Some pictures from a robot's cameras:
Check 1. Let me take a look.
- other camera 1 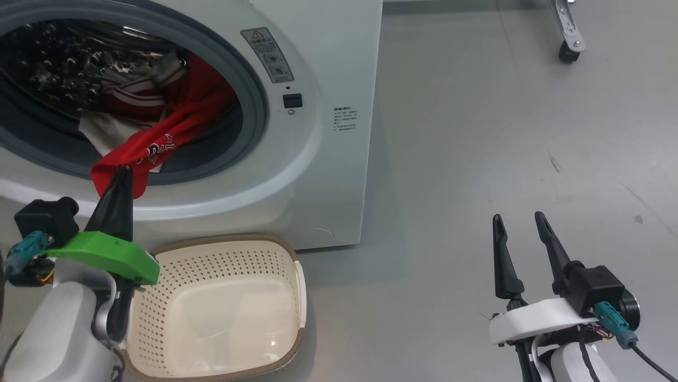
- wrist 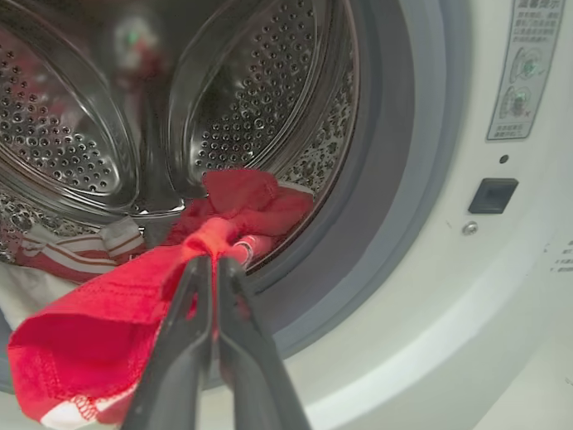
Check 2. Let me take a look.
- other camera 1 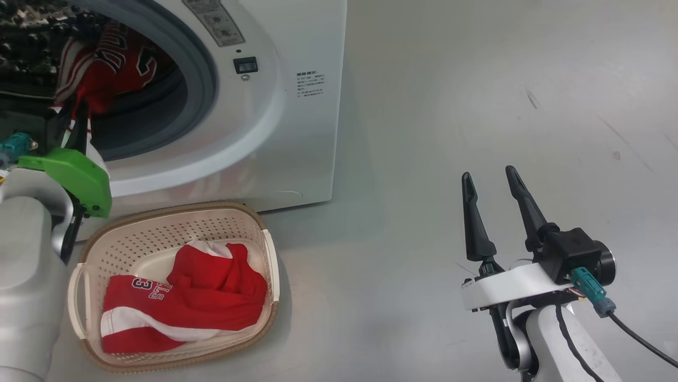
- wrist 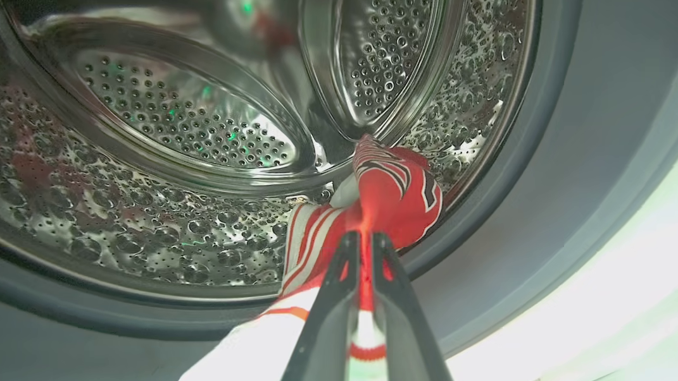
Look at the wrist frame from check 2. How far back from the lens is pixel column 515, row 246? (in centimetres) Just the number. 15.9
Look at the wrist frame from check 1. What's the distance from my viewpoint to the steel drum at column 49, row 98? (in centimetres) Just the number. 42.8
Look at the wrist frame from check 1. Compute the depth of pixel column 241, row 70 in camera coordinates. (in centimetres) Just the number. 48.8
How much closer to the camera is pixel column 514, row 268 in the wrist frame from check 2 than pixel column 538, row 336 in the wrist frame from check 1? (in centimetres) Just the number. 15.1
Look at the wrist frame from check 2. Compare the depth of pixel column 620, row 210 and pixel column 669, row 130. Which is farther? pixel column 620, row 210
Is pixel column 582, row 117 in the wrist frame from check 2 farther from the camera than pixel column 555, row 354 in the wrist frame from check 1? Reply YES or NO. NO
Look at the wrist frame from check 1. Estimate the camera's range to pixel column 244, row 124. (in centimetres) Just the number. 53.1
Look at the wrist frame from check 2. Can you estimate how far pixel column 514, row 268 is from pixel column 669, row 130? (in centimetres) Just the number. 9.6
